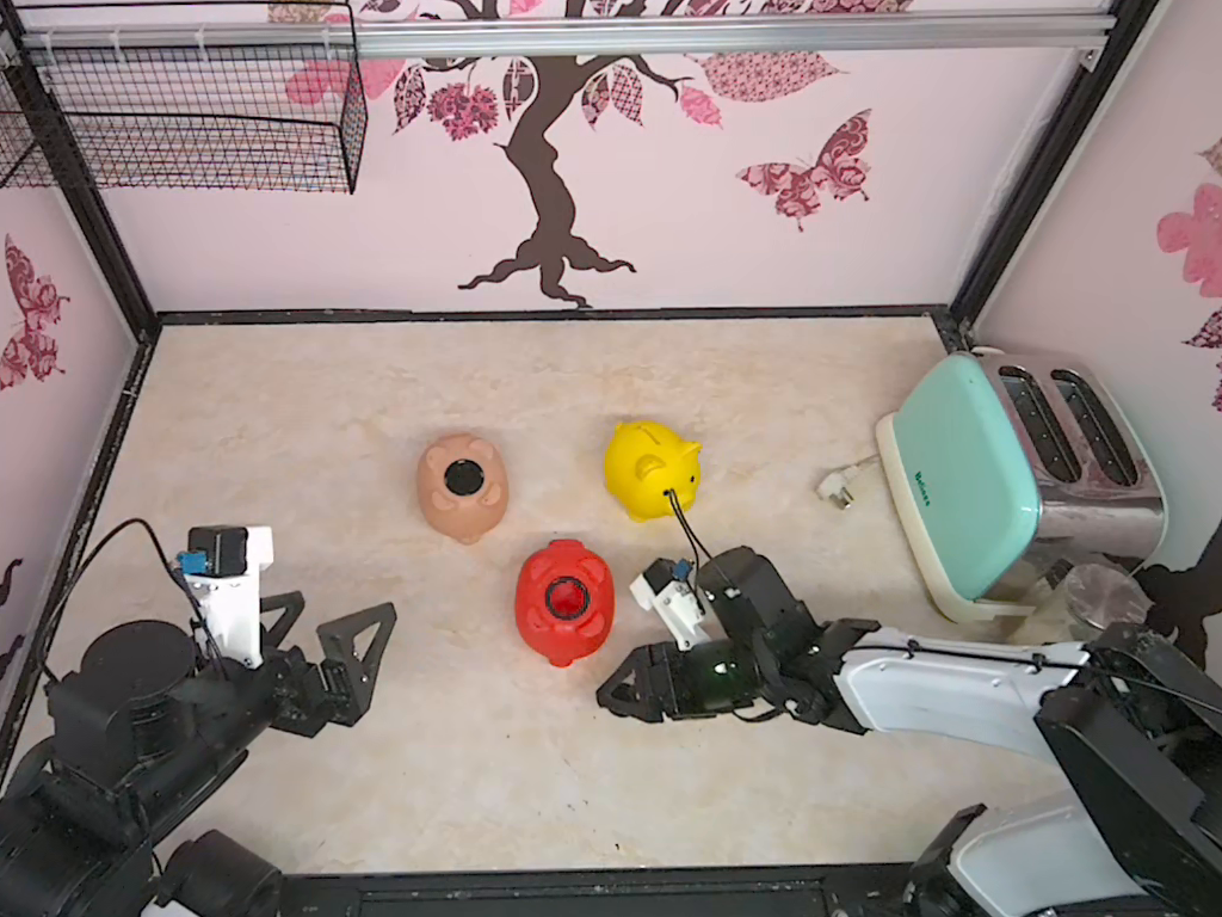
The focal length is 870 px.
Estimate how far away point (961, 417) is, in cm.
91.0
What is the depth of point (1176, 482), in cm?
87.9
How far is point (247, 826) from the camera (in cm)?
81.4
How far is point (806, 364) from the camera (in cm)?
119.4
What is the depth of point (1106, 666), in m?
0.50
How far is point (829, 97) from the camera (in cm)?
104.0
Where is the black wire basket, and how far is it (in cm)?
(81, 123), 122.7 cm
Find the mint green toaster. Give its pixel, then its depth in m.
(1010, 474), 0.851 m
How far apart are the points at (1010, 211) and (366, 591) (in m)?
0.95
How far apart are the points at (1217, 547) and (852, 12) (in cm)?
66.6
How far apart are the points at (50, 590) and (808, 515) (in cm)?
89.8
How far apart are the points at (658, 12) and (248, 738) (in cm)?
82.1
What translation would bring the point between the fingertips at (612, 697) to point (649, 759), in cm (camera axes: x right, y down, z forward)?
3.7, 6.2, 0.2
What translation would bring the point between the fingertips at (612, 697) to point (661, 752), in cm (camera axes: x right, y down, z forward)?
4.9, 5.6, 0.5
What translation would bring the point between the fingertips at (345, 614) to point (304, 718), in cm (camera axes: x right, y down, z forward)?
-0.6, 4.3, -9.9
